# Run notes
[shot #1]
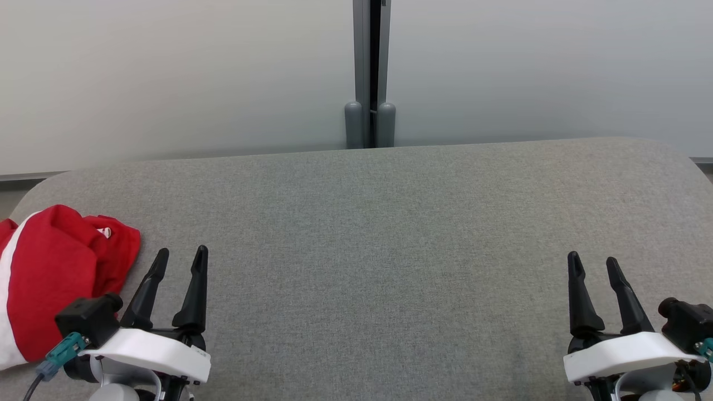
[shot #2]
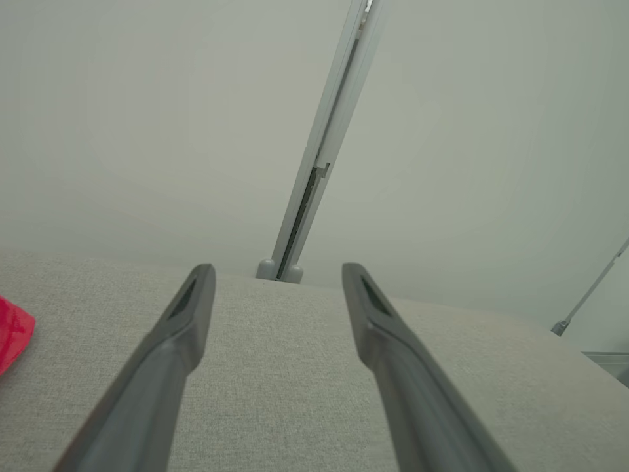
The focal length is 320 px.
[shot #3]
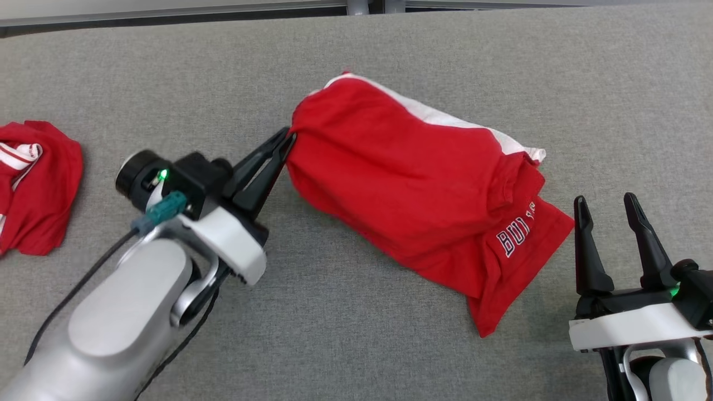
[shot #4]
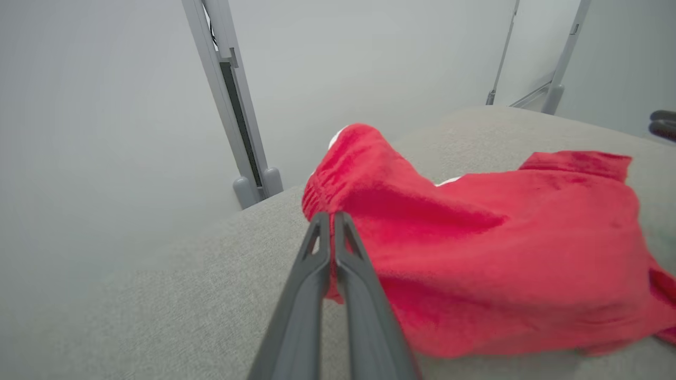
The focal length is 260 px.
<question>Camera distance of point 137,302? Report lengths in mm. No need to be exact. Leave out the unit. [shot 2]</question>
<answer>324</answer>
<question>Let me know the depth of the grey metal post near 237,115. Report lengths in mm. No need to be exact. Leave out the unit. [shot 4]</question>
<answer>539</answer>
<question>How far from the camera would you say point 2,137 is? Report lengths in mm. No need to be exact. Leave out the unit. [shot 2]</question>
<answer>526</answer>
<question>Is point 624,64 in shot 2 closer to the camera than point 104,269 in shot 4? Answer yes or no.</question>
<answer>No</answer>
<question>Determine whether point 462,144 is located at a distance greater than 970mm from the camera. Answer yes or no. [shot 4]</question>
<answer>No</answer>
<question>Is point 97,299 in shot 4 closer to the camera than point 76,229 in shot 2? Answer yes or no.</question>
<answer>Yes</answer>
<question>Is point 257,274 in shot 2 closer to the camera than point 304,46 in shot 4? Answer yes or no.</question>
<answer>No</answer>
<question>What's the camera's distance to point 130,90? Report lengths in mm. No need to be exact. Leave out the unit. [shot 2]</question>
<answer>561</answer>
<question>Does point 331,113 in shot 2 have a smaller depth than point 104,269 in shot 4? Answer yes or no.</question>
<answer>No</answer>
